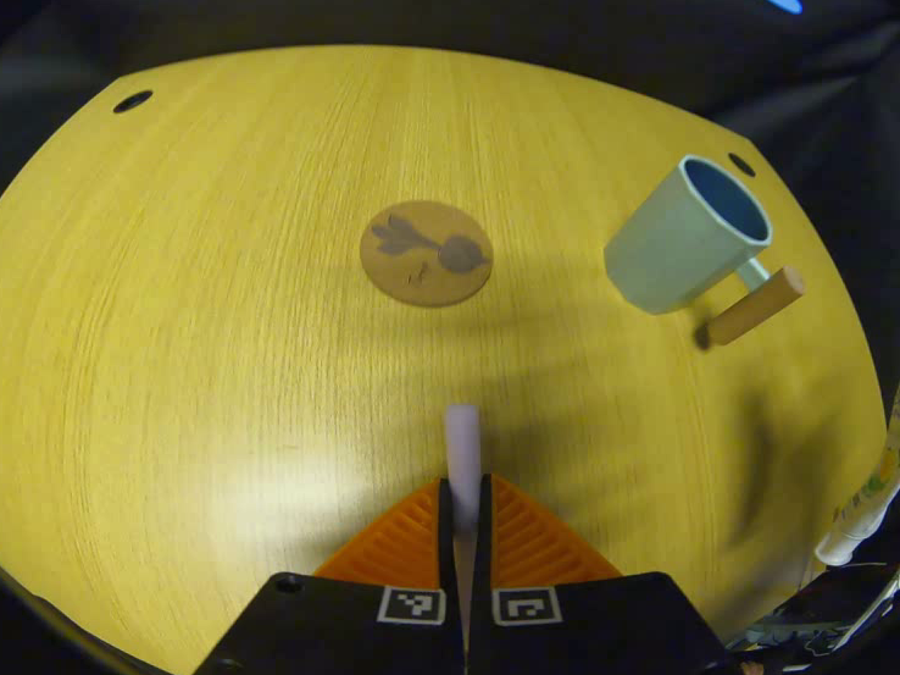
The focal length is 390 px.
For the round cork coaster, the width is 7.5cm.
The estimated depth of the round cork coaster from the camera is 21.8cm.
